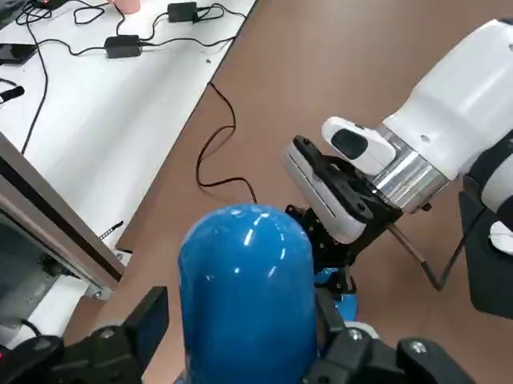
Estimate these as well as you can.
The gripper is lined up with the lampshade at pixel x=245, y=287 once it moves 0 cm right and 2 cm up.
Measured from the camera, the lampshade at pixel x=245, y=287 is 11 cm away.
